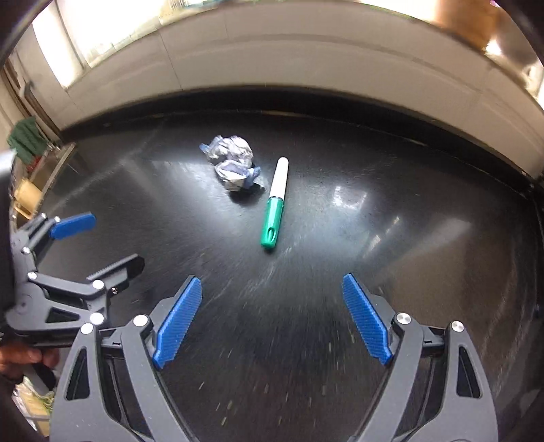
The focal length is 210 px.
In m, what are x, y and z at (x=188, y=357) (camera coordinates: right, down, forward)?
(-0.072, 0.114, 0.140)

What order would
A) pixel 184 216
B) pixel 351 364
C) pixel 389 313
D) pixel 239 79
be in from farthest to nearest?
pixel 239 79 → pixel 184 216 → pixel 351 364 → pixel 389 313

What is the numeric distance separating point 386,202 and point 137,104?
1.472ft

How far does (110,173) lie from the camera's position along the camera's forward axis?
0.258 m

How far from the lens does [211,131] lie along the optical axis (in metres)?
0.258

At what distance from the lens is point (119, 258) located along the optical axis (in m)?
0.188

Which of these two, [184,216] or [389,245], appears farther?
[184,216]

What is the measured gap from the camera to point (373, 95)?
0.203 metres

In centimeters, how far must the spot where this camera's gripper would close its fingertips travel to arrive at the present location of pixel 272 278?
3.7

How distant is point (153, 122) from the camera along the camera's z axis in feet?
0.989

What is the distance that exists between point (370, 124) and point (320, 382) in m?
0.289

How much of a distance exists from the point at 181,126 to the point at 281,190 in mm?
211

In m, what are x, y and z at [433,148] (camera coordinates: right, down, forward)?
(0.221, -0.103, 0.211)

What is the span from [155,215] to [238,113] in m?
0.182

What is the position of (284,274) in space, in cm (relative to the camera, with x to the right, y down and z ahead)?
(0.9, 4.1, 16.6)

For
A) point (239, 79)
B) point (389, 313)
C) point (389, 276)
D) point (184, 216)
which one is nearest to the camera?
point (389, 313)

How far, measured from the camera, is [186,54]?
0.688 feet

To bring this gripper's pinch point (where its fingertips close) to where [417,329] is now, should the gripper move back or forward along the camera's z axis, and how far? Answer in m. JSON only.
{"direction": "back", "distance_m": 0.069}

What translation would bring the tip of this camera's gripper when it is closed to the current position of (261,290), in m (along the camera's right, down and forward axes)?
(-0.010, 0.018, 0.032)

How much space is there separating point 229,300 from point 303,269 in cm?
6.6

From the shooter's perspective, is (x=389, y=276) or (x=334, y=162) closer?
(x=389, y=276)

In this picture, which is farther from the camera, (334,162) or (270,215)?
(334,162)

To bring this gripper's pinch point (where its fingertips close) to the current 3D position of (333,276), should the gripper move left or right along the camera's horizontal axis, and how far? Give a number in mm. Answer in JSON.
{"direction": "right", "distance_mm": 48}

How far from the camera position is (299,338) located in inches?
5.59

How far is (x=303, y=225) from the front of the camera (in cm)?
18.2

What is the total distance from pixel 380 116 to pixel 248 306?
0.862 feet

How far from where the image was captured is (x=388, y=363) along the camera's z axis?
0.054m
